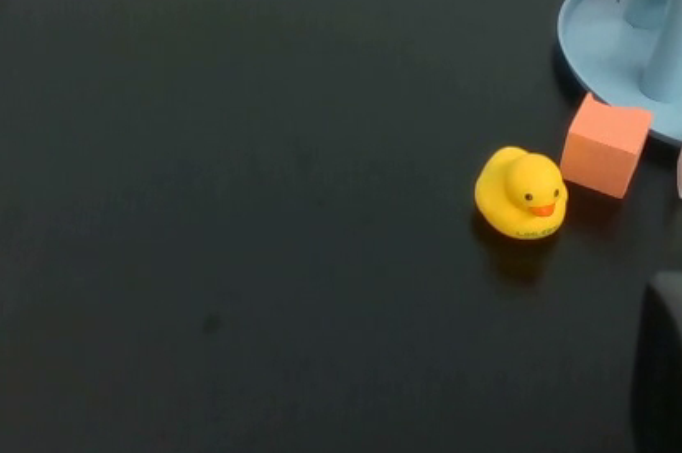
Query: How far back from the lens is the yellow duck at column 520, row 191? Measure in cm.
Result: 50.9cm
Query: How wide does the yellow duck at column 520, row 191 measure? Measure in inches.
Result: 1.8in
